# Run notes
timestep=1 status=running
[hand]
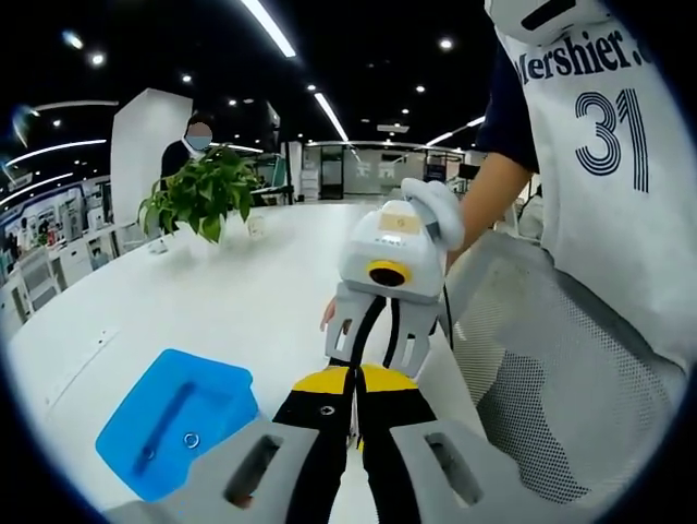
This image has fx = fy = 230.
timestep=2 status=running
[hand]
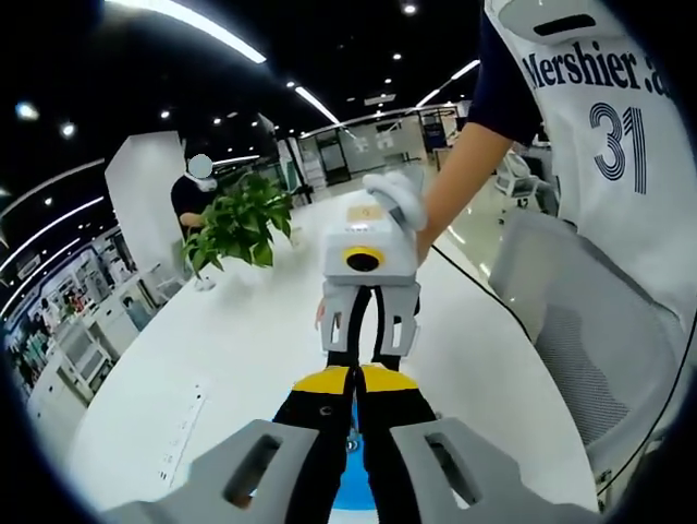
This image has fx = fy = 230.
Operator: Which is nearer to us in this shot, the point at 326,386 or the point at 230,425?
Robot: the point at 326,386
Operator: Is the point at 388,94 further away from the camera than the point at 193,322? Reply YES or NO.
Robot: YES
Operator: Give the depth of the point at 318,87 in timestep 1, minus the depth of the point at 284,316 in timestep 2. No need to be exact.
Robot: 262 cm
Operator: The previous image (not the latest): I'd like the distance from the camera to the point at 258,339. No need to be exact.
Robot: about 30 cm
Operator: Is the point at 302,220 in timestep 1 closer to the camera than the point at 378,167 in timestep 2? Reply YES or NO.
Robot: YES
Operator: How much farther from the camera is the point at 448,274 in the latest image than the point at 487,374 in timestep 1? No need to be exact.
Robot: 25 cm
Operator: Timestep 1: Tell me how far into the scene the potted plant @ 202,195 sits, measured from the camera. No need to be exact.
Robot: about 47 cm
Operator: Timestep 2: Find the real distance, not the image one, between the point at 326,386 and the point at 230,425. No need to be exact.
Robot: about 32 cm
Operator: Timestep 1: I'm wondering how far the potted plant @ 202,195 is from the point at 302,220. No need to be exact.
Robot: about 71 cm
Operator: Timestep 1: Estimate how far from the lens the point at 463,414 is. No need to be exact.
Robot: about 18 cm
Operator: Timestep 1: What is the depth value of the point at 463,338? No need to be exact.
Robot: about 30 cm
